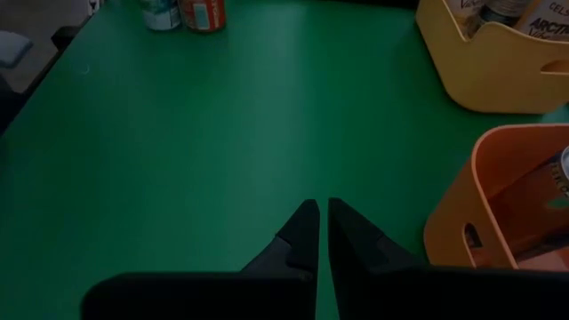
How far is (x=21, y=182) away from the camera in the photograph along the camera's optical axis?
0.292 metres

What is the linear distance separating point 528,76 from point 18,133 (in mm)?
578

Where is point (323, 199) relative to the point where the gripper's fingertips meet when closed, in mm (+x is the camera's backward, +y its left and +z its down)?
(-190, -26, 21)

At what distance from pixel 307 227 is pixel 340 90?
0.338 metres

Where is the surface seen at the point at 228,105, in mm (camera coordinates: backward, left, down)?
(-365, 75, -71)

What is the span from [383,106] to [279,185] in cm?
18.0

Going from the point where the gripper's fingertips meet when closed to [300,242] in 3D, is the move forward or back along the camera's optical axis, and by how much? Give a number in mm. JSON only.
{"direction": "back", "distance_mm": 40}

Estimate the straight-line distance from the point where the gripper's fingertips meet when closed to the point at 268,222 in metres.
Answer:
0.182

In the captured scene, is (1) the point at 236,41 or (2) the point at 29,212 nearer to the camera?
(2) the point at 29,212

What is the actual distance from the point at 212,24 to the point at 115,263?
34.9cm

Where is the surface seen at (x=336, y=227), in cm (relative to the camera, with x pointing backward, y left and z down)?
(-8.3, -1.4, 1.9)

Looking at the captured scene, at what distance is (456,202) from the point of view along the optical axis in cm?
20.5

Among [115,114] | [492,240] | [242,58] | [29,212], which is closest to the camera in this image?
[492,240]

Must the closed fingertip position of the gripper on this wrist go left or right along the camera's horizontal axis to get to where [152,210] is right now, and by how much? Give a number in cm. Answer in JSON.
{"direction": "left", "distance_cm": 14.5}

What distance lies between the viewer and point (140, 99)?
0.363m

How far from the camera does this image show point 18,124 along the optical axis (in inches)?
13.07

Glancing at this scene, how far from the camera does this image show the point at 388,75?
1.350ft

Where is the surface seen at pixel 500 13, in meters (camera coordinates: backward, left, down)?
(-0.399, -0.297, -0.207)

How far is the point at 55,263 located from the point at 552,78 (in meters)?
0.535

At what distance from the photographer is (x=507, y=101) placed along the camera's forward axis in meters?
0.353

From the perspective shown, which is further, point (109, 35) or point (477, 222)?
point (109, 35)

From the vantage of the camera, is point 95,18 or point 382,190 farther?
point 95,18

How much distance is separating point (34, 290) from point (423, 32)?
0.569 meters

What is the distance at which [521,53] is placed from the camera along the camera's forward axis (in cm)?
29.4

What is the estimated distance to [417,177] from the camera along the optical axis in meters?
0.320

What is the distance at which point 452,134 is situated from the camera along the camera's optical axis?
35.6cm

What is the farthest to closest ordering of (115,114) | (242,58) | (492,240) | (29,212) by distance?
(242,58) > (115,114) > (29,212) > (492,240)
